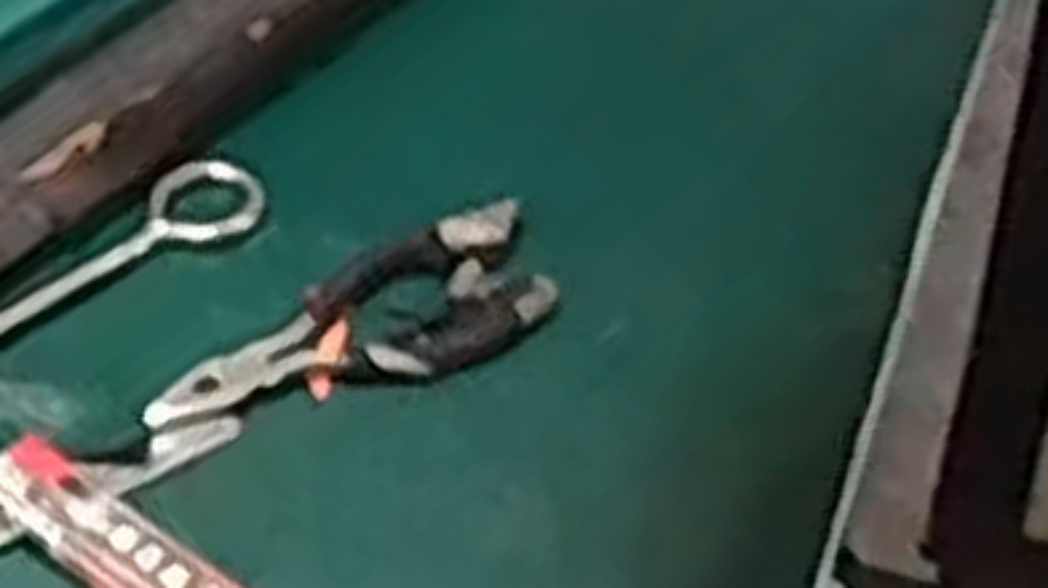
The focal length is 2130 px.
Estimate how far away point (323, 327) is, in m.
0.591
